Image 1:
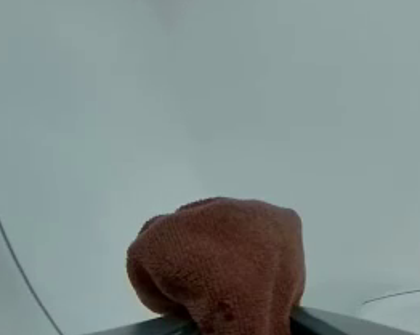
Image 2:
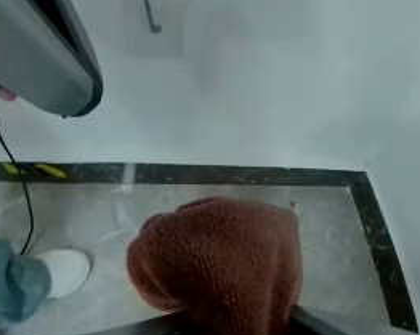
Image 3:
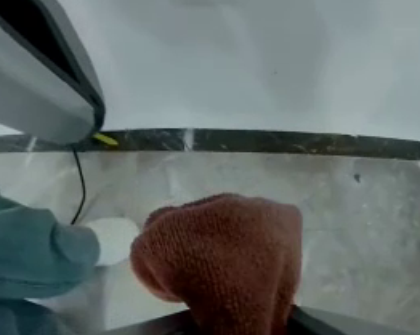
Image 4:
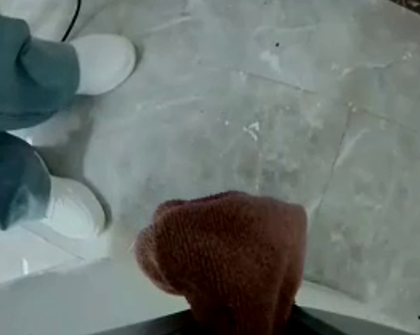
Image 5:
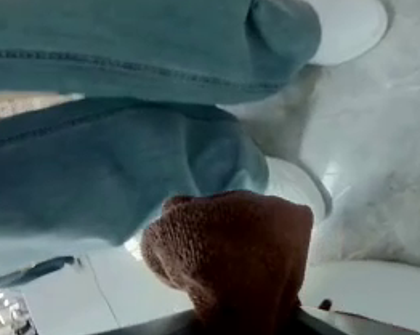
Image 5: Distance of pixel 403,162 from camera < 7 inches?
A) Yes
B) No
B) No
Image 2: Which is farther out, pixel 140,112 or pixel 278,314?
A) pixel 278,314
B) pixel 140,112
B) pixel 140,112
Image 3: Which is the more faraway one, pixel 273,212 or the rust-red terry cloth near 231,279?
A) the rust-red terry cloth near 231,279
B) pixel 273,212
B) pixel 273,212
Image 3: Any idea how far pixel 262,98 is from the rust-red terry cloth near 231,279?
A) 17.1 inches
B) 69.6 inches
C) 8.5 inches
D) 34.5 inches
A) 17.1 inches
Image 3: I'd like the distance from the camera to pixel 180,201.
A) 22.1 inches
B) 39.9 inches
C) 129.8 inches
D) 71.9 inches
A) 22.1 inches
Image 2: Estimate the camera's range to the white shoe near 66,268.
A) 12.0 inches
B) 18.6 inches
B) 18.6 inches
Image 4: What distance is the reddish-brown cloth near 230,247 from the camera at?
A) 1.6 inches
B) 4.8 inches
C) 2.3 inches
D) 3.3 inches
D) 3.3 inches
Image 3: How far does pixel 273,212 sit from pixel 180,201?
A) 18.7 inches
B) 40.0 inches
A) 18.7 inches
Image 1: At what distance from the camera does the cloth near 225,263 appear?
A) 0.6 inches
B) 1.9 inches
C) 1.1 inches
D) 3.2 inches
D) 3.2 inches
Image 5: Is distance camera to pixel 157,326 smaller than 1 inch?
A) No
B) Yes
A) No
